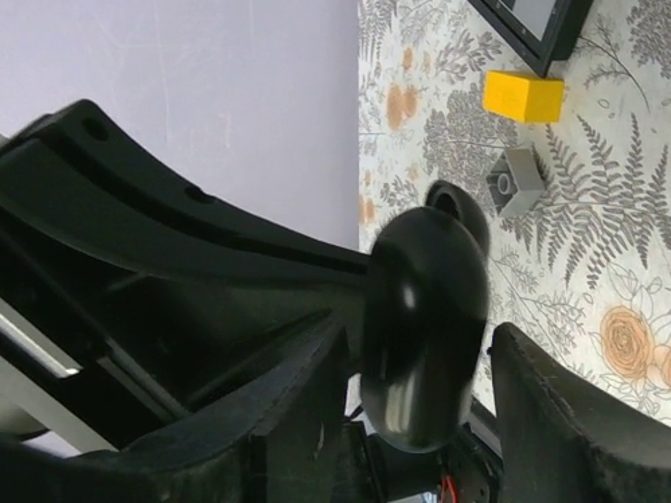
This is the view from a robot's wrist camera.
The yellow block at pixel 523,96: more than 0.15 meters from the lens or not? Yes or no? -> yes
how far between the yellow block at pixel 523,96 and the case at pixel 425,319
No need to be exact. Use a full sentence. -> From the yellow block at pixel 523,96 to the case at pixel 425,319 it is 0.25 meters.
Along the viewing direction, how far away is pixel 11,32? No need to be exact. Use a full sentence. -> The distance between the camera and pixel 11,32 comes out to 0.64 meters.
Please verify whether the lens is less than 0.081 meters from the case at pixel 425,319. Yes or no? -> no
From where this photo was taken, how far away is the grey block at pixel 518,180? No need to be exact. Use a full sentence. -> The z-distance from the camera to the grey block at pixel 518,180 is 0.34 meters.
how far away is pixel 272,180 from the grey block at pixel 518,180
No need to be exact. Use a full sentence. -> The grey block at pixel 518,180 and pixel 272,180 sit about 0.45 meters from each other.
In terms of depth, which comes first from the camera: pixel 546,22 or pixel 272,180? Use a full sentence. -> Measured from the camera, the closer of pixel 546,22 and pixel 272,180 is pixel 546,22.
